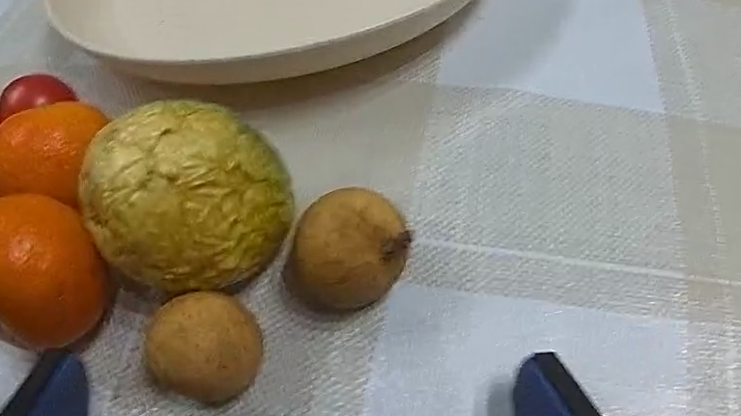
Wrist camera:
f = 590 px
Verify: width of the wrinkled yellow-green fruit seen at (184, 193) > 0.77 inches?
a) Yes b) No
a) Yes
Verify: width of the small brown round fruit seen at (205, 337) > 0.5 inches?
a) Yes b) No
a) Yes
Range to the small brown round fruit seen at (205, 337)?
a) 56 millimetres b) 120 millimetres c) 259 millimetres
b) 120 millimetres
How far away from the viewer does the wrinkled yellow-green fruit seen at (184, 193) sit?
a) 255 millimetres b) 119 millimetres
b) 119 millimetres
